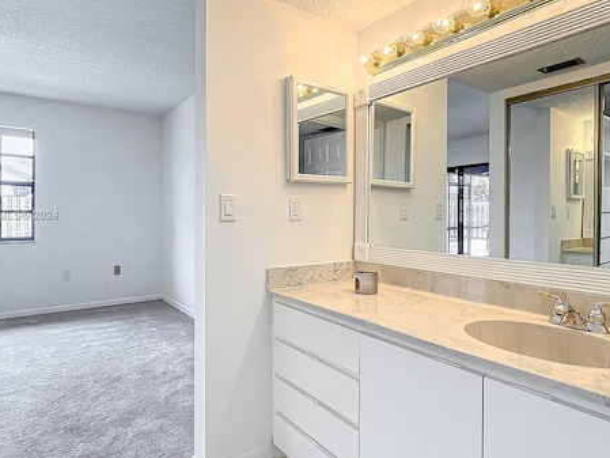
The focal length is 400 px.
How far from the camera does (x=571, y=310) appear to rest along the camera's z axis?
4.35 feet

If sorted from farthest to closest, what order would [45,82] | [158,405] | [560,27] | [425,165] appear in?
[45,82]
[158,405]
[425,165]
[560,27]

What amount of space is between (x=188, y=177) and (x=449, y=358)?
3.86 meters

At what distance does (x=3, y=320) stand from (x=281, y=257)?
13.0 ft

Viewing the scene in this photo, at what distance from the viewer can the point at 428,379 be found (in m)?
1.22

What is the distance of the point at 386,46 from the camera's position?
6.42ft

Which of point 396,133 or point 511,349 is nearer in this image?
point 511,349

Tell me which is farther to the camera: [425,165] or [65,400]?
[65,400]

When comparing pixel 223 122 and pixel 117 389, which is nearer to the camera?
pixel 223 122

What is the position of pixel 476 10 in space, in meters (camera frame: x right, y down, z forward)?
(0.70, -0.89, 1.56)

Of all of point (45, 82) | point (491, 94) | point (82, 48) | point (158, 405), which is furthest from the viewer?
point (45, 82)

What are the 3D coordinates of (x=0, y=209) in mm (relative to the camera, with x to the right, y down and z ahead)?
(-3265, -213, 4427)

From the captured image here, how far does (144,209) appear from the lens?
17.2 ft

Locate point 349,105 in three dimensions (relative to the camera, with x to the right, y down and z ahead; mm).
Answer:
(255, -694, 2204)

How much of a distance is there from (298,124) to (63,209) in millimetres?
3896

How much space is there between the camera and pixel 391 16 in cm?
201

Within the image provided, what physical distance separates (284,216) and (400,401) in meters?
1.03

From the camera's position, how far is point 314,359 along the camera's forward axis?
1689 millimetres

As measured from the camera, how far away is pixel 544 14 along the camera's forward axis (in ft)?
4.66

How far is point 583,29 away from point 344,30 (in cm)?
121

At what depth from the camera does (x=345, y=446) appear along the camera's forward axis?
1535 millimetres

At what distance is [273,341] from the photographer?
1.97 meters

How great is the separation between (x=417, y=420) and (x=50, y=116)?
5.02 meters
